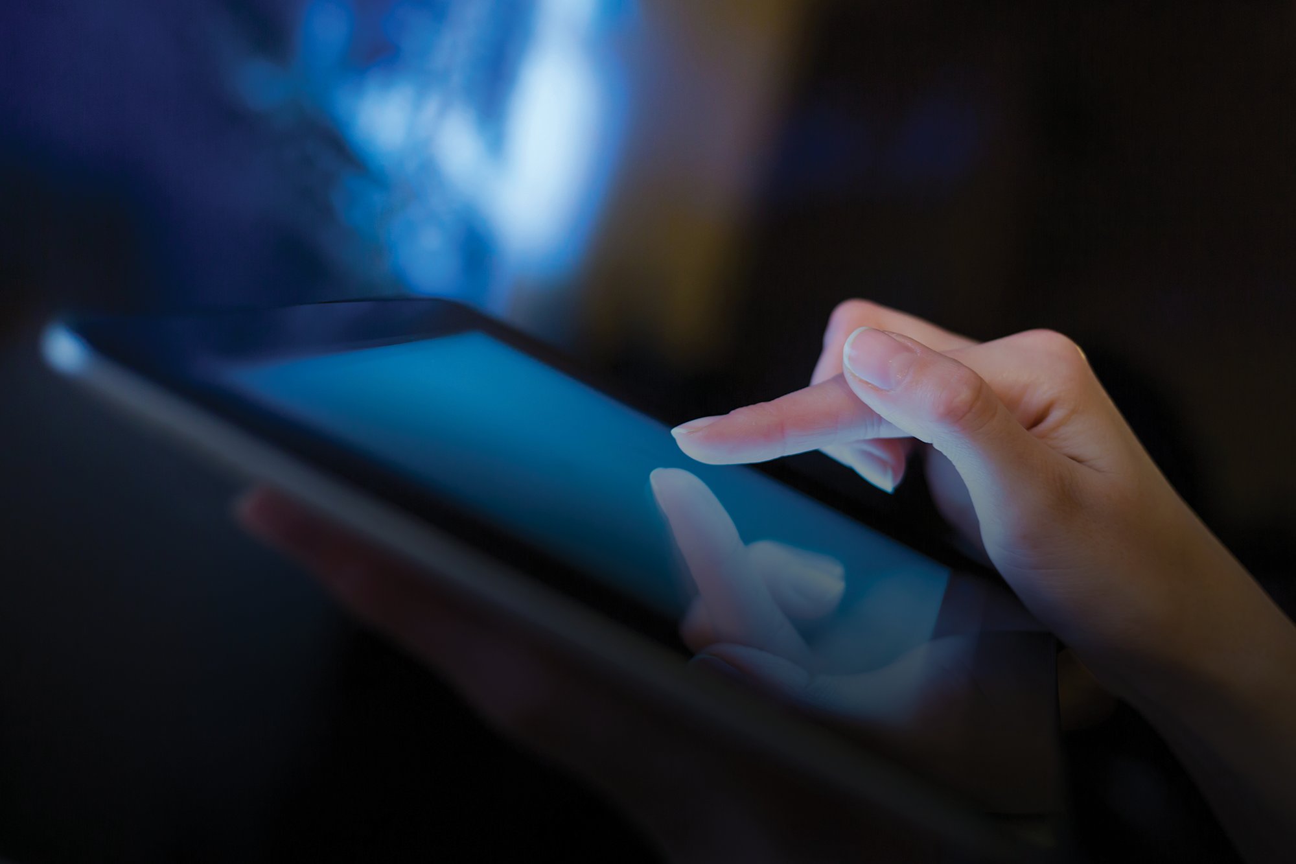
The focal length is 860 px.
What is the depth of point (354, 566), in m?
0.148
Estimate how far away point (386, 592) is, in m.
0.150
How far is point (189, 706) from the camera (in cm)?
18.4
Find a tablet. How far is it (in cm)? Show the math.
Pixel: (619, 540)
Opposite edges: (59, 322), (1055, 750)
Size in pixels = √((1055 - 59)² + (750 - 322)²) = 1084 px
True size ≈ 23.0 cm
Depth = focal length · true size / size in pixels = 860 · 23.0 / 1084 = 18.2 cm
